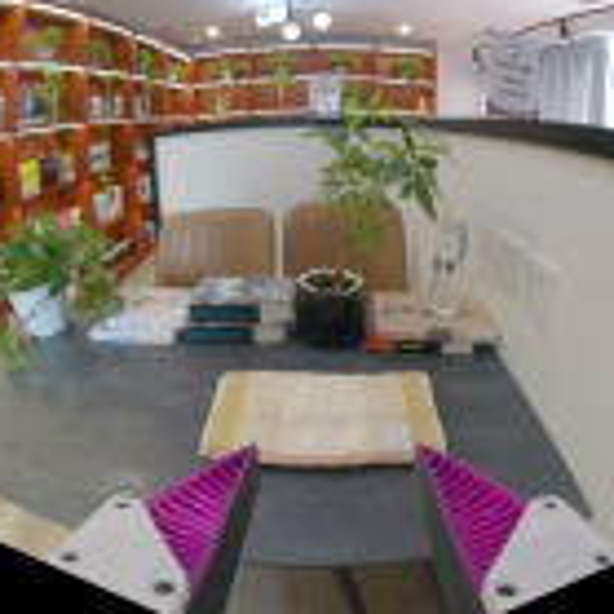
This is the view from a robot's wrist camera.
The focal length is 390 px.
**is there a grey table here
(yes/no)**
Yes.

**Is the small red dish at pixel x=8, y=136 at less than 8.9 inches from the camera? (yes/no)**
I don't see a small red dish.

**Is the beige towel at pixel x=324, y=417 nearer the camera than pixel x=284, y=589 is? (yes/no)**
Yes.

